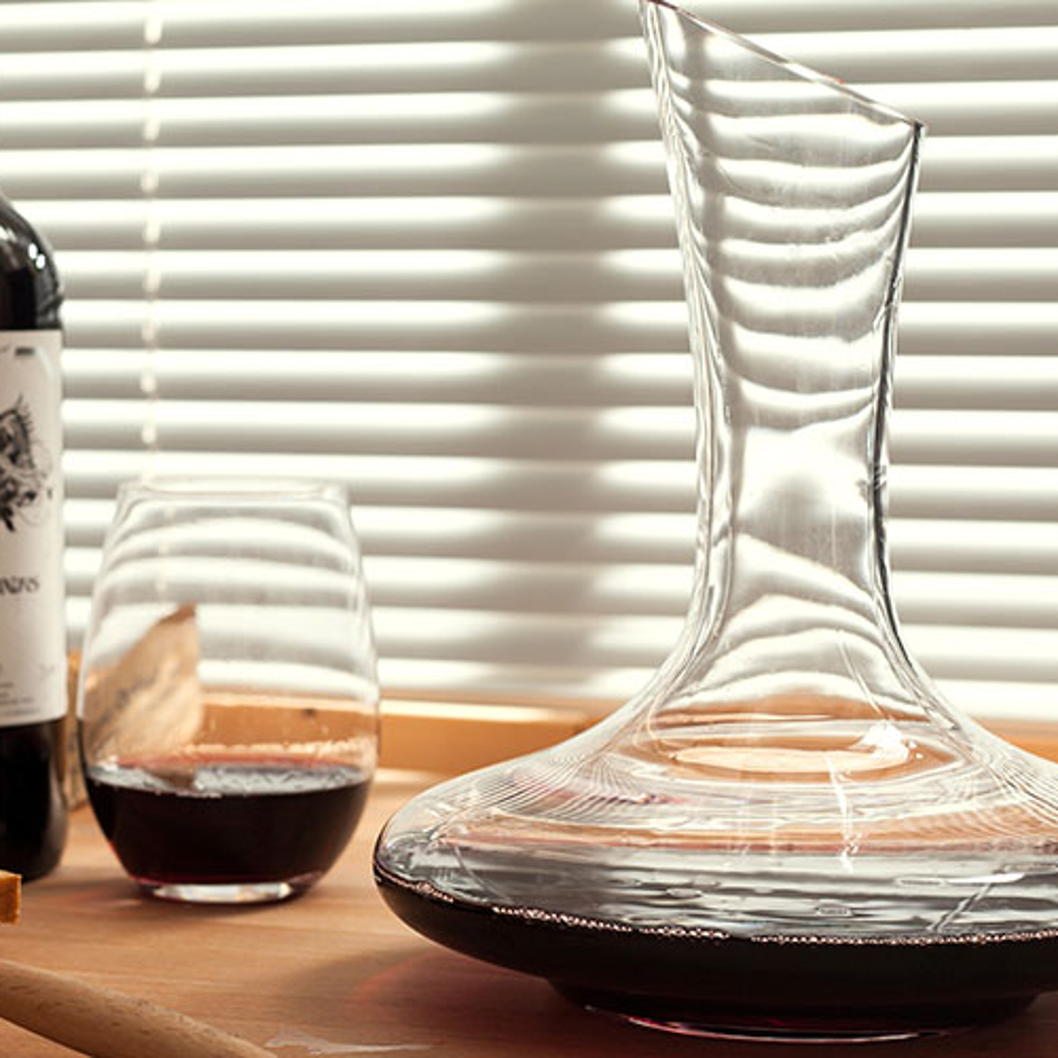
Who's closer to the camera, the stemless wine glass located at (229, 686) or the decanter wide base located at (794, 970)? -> the decanter wide base
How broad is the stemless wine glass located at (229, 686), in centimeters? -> 8.8 centimeters
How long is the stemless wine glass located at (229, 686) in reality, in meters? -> 0.126 meters
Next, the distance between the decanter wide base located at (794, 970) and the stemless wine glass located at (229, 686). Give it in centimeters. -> 24.3 centimeters
